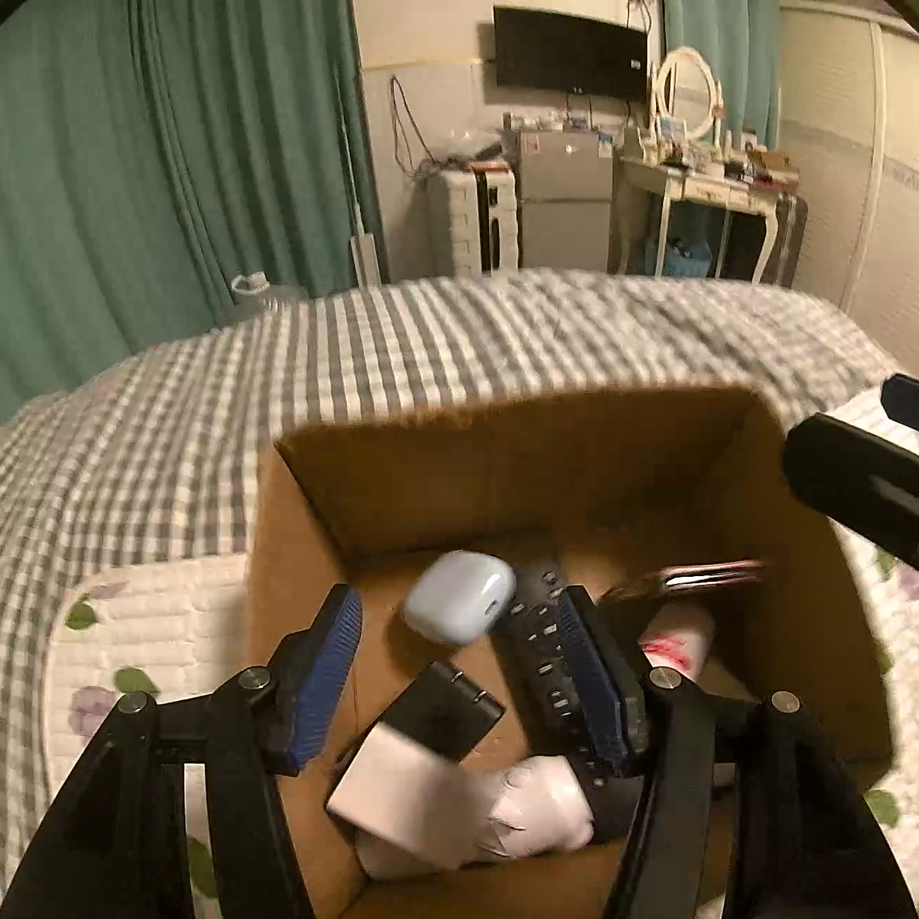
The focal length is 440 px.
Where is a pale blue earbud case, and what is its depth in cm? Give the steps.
Location: (459, 598)
Opposite edges: (429, 640), (489, 556)
Size in pixels = √((489 − 429)² + (640 − 556)²) = 103 px
Physical size ≈ 4.8 cm
Depth = focal length × physical size ÷ size in pixels = 440 × 4.8 ÷ 103 = 20.5 cm
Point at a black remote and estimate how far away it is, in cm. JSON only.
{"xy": [544, 658], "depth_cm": 19.3}
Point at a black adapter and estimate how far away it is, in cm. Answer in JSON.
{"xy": [442, 718], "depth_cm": 15.5}
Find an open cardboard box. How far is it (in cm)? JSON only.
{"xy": [403, 481], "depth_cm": 18.5}
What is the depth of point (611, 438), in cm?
18.4
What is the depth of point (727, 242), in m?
1.794
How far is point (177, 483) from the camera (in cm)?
25.8
